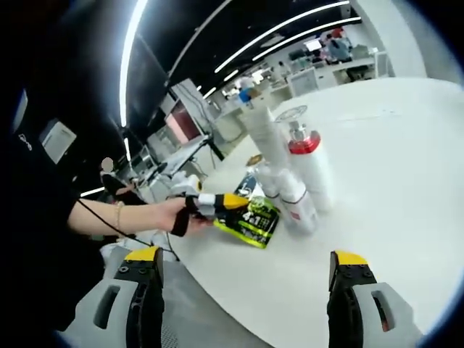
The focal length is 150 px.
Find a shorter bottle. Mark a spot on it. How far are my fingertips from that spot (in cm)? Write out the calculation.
Where the fingertips would meet: pixel (254, 242), depth: about 12.8 cm
Shorter bottle: pixel (295, 197), depth: about 17.1 cm
Forward = object depth - fingertip depth = 17.1 - 12.8 = 4.3 cm
Right of the fingertips: about 5.2 cm
Down from the fingertips: about -3.5 cm
Total distance = sqrt(forward^2 + right^2 + down^2) = sqrt(4.3^2 + 5.2^2 + (-3.5)^2) = 7.6 cm
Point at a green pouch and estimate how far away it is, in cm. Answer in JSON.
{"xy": [251, 222], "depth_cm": 27.4}
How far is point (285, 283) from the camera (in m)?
0.17
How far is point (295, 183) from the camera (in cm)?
16.9
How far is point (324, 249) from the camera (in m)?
0.18
